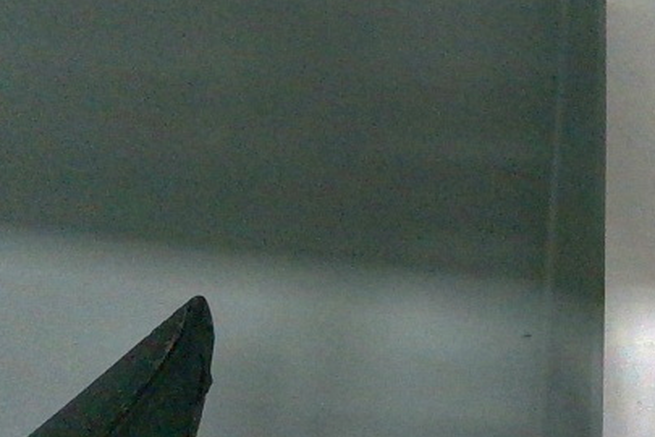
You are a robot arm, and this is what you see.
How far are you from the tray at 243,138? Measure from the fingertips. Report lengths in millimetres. Approximately 91 millimeters.
